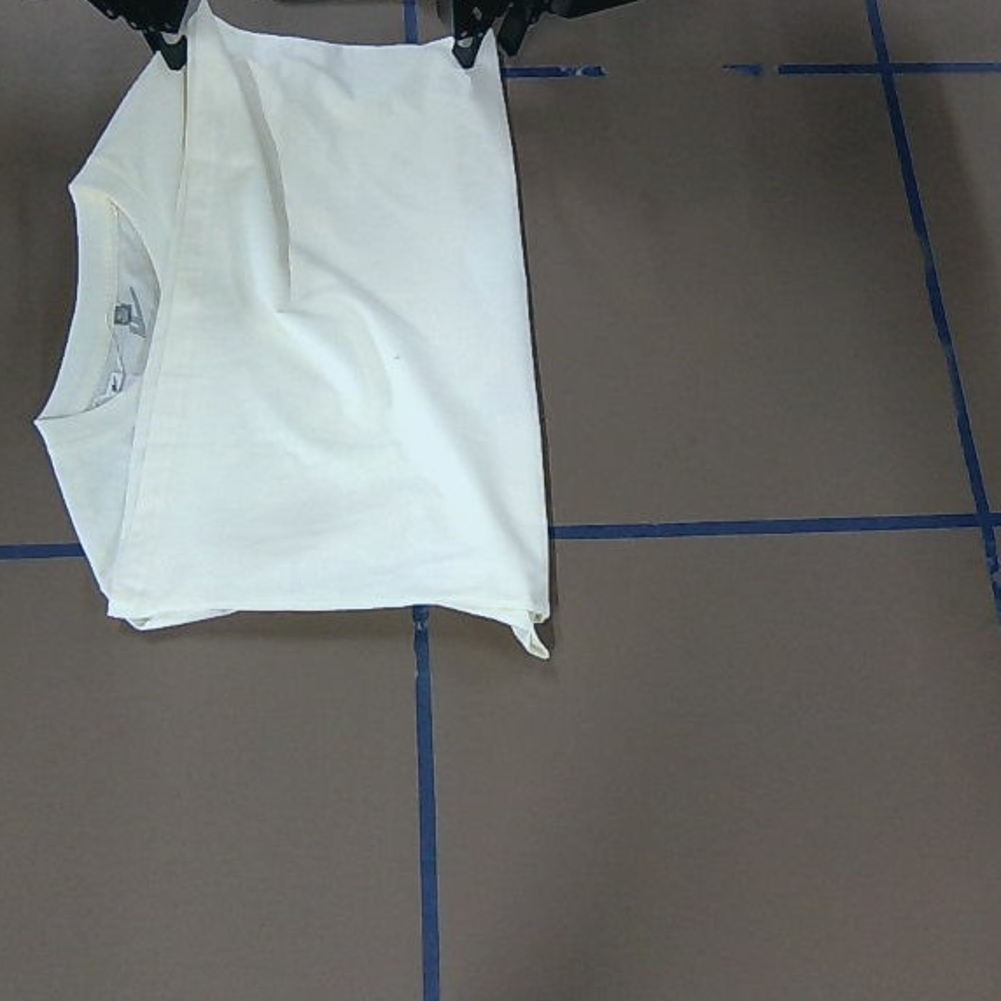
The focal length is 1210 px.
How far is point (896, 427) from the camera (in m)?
0.886
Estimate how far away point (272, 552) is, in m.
0.806
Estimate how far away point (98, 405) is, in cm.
85.6
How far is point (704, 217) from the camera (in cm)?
95.5
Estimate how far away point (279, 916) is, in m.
0.730
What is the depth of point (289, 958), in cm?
72.4
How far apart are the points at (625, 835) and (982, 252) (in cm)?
53.0
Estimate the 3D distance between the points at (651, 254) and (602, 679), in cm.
33.0
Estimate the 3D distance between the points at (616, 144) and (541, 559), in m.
0.357
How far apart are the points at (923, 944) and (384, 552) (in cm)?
41.3
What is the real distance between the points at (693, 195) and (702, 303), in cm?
10.0
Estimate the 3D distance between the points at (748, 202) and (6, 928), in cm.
72.2
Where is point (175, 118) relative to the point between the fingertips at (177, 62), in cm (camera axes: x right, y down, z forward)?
0.0, 4.2, -0.5
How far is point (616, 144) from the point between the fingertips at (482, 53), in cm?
13.4
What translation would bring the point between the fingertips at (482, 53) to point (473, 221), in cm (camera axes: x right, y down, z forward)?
-0.5, 14.7, -7.1
